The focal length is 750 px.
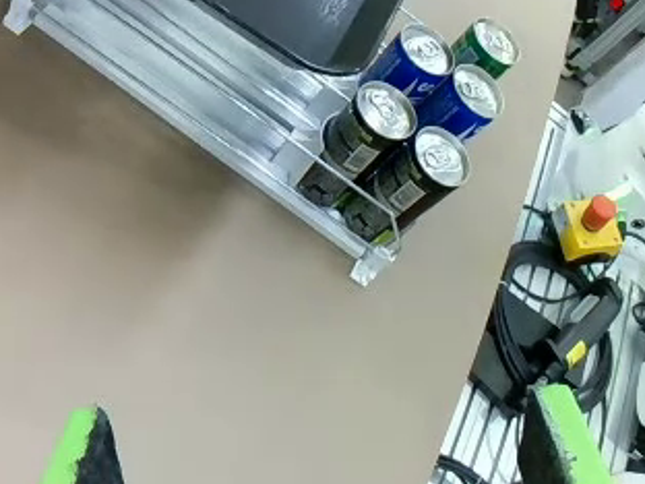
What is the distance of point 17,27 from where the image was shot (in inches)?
22.15

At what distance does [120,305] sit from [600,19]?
252.6cm

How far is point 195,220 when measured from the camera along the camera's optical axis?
0.580 m

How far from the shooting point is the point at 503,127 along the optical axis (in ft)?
2.690

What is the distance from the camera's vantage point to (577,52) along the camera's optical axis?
253.0 centimetres

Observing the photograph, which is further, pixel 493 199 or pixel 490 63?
pixel 493 199

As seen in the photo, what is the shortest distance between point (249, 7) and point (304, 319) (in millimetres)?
251

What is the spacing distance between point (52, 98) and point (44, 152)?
0.167ft

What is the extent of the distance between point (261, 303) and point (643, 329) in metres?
0.666

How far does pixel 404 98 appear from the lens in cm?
56.3

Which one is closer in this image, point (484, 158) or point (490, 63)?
point (490, 63)

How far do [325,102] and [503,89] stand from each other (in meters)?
0.269

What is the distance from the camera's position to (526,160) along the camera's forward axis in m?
0.815

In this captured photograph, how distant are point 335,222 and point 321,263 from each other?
0.127 feet

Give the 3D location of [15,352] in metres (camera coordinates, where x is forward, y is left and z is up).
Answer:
(0.469, 0.204, -0.076)

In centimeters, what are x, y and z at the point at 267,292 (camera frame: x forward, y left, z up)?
(58.5, 4.3, -4.0)

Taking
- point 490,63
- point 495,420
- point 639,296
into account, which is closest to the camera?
point 490,63

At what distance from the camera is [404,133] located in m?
0.547

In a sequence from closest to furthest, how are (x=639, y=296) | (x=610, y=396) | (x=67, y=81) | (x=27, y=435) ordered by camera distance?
(x=27, y=435) → (x=67, y=81) → (x=610, y=396) → (x=639, y=296)

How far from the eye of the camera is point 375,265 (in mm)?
624

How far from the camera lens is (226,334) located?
0.553 meters

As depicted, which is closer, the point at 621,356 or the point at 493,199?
the point at 493,199

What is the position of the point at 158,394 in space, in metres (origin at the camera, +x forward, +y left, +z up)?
(0.508, 0.114, -0.107)
